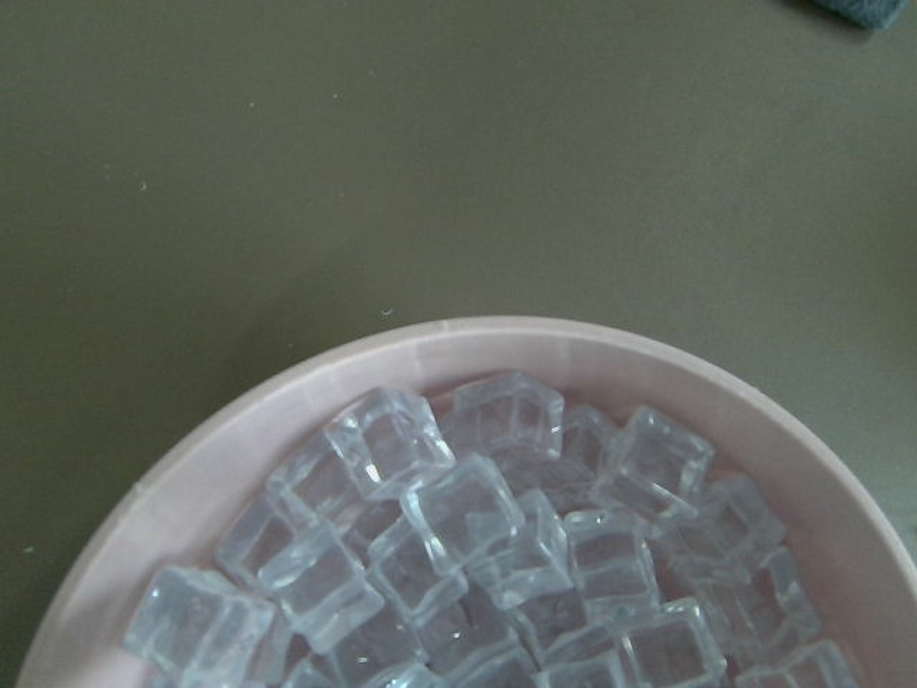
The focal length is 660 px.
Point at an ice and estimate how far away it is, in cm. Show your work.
Pixel: (523, 566)
Edges: (469, 565), (565, 534)
Span in pixels = √((565 - 469)² + (565 - 534)²) = 101 px
Real span ≈ 2.8 cm
Depth = focal length · real span / span in pixels = 660 · 2.8 / 101 = 18.3 cm
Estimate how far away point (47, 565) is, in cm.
22.1
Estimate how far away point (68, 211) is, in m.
0.229
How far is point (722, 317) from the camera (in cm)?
25.0
